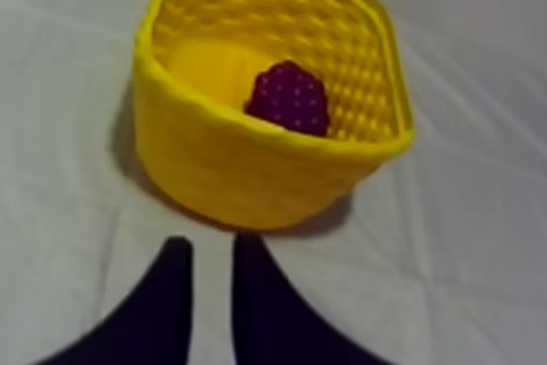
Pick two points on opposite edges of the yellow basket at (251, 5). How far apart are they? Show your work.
Actual size ~ 16.8 cm
Edges: (138, 39), (406, 148)
Size in pixels = sqrt((406 - 138)**2 + (148 - 39)**2) = 289 px
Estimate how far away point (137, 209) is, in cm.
35.5
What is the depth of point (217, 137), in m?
0.294
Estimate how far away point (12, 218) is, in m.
0.319
